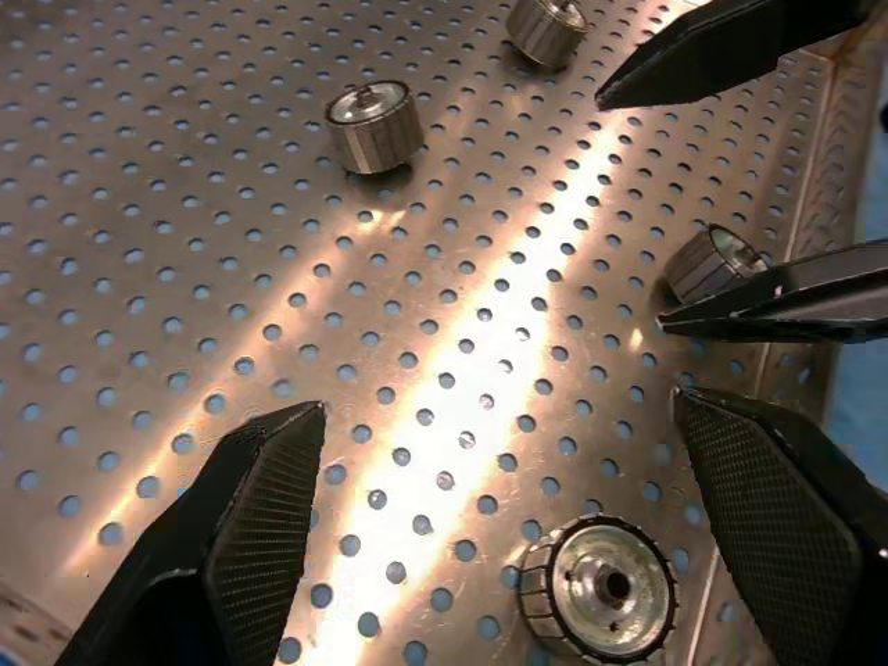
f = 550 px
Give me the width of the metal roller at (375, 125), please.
4.0cm.

